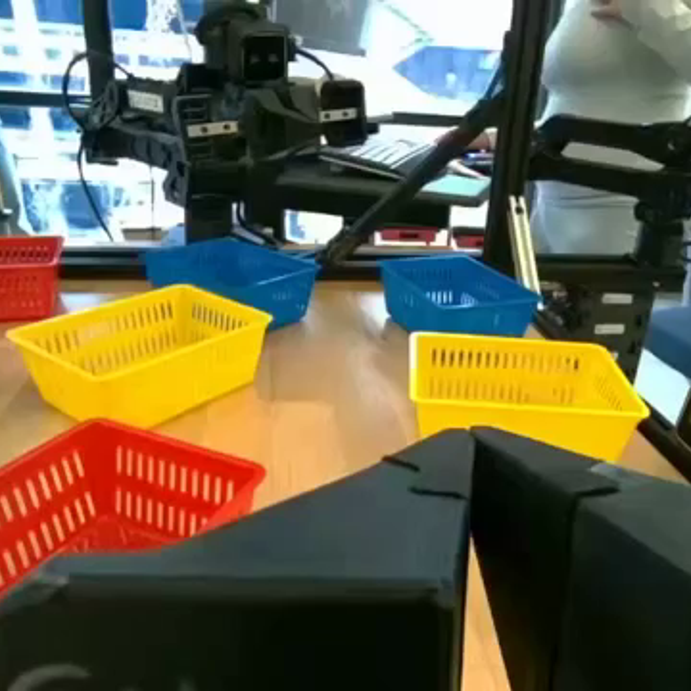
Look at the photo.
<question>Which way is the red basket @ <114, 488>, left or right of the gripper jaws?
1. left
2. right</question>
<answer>1.</answer>
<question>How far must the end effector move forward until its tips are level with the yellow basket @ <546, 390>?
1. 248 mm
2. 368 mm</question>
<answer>2.</answer>
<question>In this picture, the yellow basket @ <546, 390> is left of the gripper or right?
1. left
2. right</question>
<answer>2.</answer>
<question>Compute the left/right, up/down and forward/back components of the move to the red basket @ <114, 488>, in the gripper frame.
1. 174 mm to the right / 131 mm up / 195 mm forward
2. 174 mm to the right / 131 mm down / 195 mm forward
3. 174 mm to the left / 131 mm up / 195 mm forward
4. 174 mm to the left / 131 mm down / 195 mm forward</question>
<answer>4.</answer>
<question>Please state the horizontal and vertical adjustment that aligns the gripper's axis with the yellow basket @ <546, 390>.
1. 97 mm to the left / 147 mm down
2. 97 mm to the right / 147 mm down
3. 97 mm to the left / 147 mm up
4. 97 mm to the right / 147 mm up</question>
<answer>2.</answer>
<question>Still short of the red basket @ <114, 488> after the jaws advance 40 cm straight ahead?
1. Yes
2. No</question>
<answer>2.</answer>
